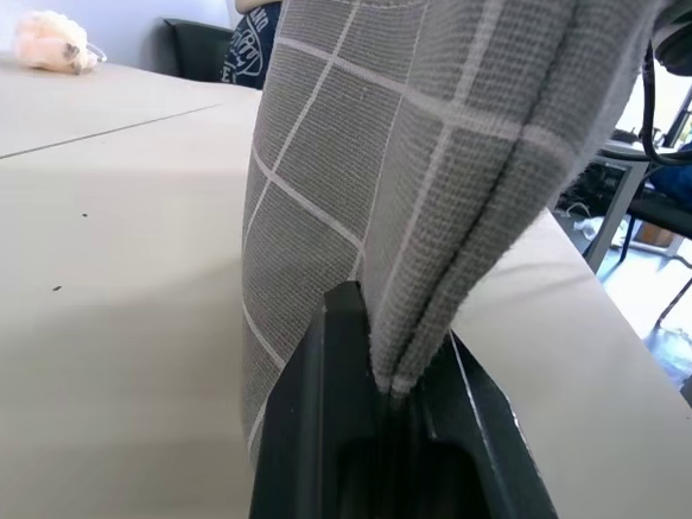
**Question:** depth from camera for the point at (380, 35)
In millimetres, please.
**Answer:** 113 mm

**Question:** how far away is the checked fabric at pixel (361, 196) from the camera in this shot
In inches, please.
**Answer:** 4.1 in

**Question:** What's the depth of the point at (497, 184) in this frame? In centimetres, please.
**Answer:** 5.9 cm

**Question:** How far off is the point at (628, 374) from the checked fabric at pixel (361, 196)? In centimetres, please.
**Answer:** 18.1 cm

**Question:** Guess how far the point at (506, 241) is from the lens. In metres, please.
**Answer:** 0.061 m

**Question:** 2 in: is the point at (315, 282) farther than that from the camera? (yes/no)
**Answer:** yes

